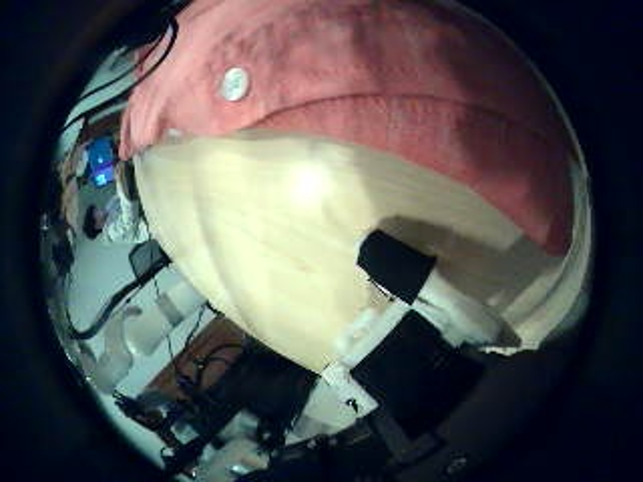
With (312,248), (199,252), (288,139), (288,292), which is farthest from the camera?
(199,252)

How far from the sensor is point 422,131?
0.115 ft

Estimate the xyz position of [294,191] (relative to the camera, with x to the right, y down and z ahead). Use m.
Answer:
(-0.010, -0.020, 0.066)

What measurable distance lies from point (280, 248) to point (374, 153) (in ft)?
0.225

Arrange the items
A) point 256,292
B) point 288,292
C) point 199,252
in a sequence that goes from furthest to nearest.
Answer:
point 199,252
point 256,292
point 288,292

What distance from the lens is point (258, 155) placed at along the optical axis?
66 millimetres

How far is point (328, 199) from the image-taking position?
0.201 ft

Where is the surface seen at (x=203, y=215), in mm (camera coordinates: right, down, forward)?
(-102, -19, 117)

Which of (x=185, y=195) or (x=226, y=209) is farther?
(x=185, y=195)

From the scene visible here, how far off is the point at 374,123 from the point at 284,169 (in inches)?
1.62

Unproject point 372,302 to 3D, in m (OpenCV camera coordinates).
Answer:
(0.031, 0.036, 0.076)

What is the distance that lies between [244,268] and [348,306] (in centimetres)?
9.1

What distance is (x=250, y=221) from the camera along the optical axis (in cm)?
9.0

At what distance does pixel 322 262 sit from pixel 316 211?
2.7 cm

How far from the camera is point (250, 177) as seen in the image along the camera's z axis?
7.4 centimetres

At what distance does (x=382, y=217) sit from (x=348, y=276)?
0.035m

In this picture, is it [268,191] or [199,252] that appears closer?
[268,191]

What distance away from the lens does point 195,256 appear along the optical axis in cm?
18.4

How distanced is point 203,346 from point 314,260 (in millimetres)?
1869

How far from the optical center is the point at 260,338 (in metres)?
0.232

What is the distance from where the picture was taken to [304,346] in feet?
0.503

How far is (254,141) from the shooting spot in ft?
0.205
